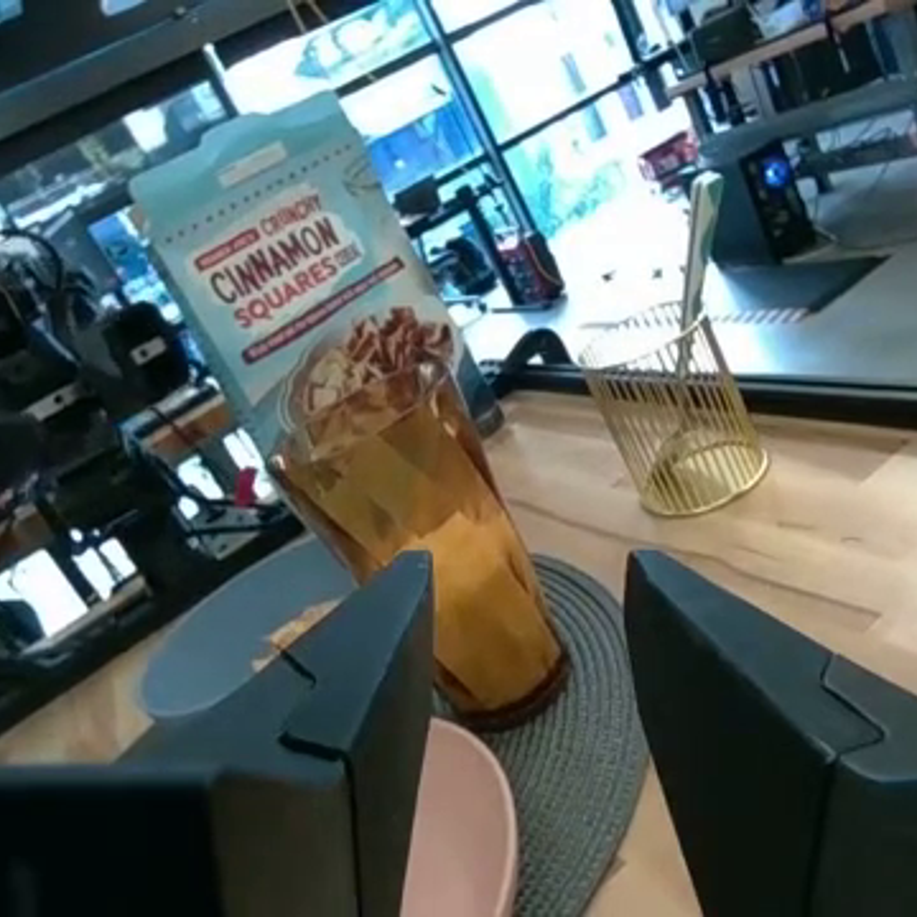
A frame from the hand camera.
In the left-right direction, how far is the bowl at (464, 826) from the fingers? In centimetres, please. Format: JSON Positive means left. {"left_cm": 1.2}
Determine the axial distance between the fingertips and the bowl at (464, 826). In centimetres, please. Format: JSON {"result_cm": 15.1}
